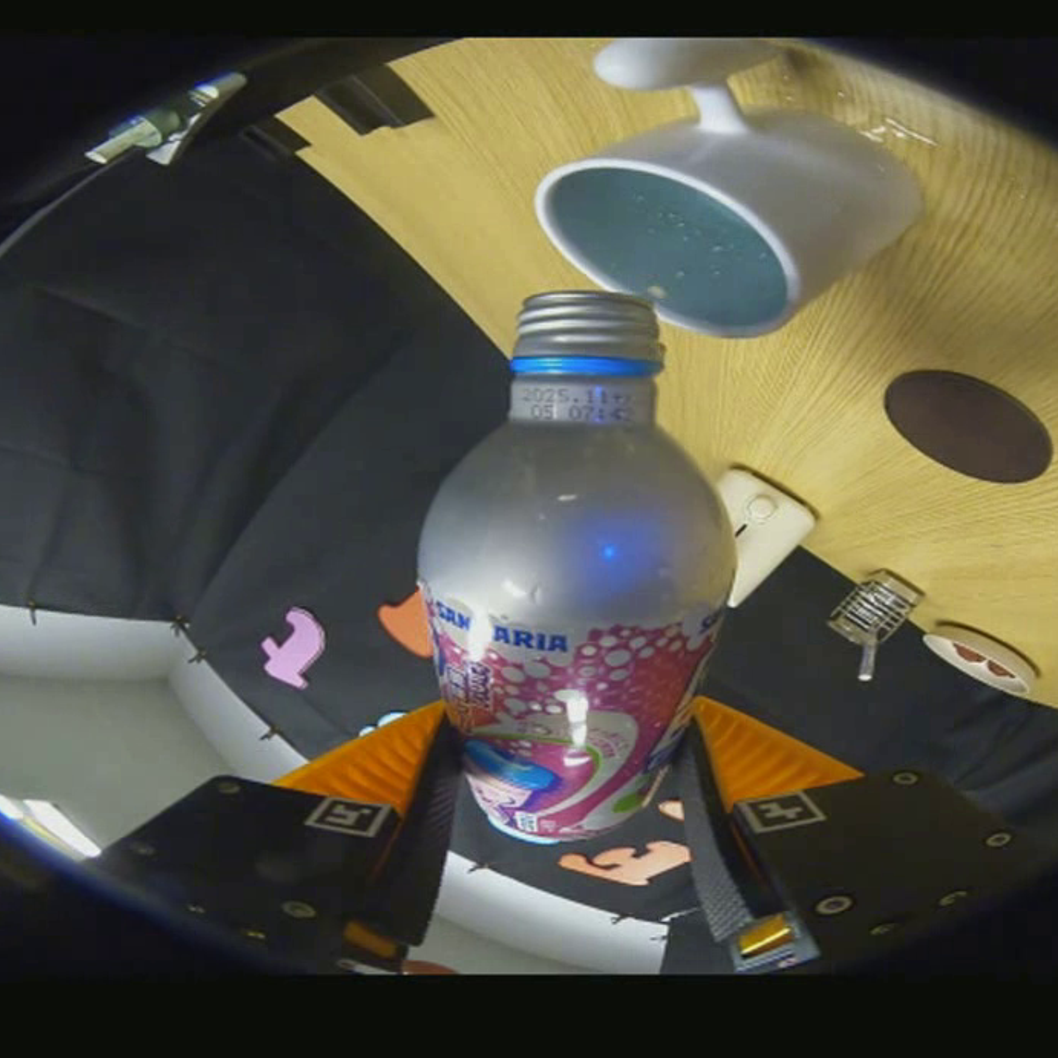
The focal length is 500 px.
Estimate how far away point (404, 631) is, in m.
0.904
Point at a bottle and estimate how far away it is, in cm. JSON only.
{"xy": [574, 558], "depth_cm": 7.8}
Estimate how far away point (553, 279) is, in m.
0.339
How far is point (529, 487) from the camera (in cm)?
8.3
